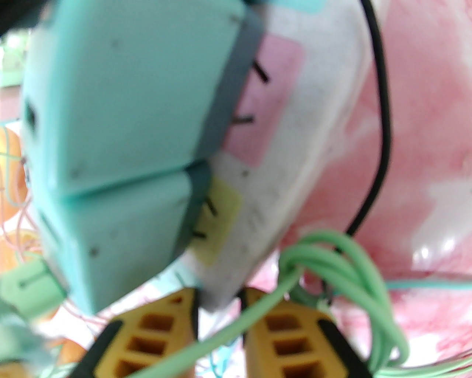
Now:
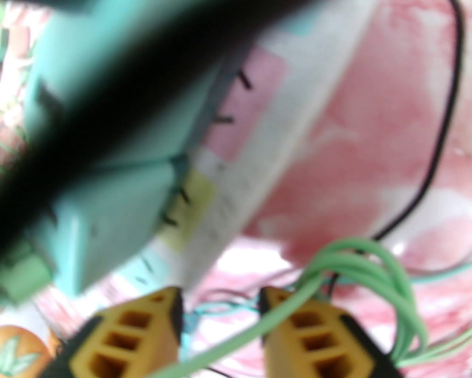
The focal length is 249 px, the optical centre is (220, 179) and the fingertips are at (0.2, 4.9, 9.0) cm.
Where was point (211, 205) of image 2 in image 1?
[237, 215]
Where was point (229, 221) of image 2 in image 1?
[258, 232]
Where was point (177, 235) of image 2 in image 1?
[207, 248]
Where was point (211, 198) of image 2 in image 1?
[236, 207]
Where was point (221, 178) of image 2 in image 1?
[246, 185]
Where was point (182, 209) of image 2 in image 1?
[209, 221]
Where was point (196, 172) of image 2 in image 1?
[219, 180]
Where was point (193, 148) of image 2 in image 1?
[213, 155]
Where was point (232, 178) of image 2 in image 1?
[257, 184]
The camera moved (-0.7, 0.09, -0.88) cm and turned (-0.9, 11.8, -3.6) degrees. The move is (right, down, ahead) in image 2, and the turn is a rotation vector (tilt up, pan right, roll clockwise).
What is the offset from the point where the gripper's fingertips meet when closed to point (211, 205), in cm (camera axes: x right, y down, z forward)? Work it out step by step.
In image 1: (237, 215)
Lens distortion: small
Without the rotation = (237, 215) rotated by (0.9, -11.8, 3.6) degrees = (183, 211)
Shift in x = 183 - 211 = -28 px
Pixels from centre = 183 - 220 = -37 px
Depth = (focal length * move right - pixels from centre * move ahead) / shift = (249 * (-0.7) - (-37) * (-0.88)) / (-28) = (-174.3 - 32.56) / (-28) = -206.86 / (-28) = 7.4 cm
Right of the camera = (x - centre x) * depth / focal length = (211 - 220) * 7.4 / 249 = -0.3 cm
Down from the camera = (y - centre y) * depth / focal length = (205 - 179) * 7.4 / 249 = 0.8 cm
From the fingertips = (right, down, depth) - fingertips = (-0.3, 0.8, 7.4) - (0.2, 4.9, 9.0) = (-0.5, -4.1, -1.6) cm
Between the fingers? no
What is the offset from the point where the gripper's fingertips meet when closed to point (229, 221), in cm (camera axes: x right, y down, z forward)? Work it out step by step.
In image 1: (258, 232)
Lens distortion: small
Without the rotation = (258, 232) rotated by (0.9, -11.8, 3.6) degrees = (203, 228)
Shift in x = 203 - 229 = -26 px
Pixels from centre = 203 - 220 = -17 px
Depth = (focal length * move right - pixels from centre * move ahead) / shift = (249 * (-0.7) - (-17) * (-0.88)) / (-26) = (-174.3 - 14.96) / (-26) = -189.26 / (-26) = 7.3 cm
Right of the camera = (x - centre x) * depth / focal length = (229 - 220) * 7.3 / 249 = 0.3 cm
Down from the camera = (y - centre y) * depth / focal length = (221 - 179) * 7.3 / 249 = 1.2 cm
From the fingertips = (right, down, depth) - fingertips = (0.3, 1.2, 7.3) - (0.2, 4.9, 9.0) = (0.1, -3.7, -1.7) cm
Between the fingers? no
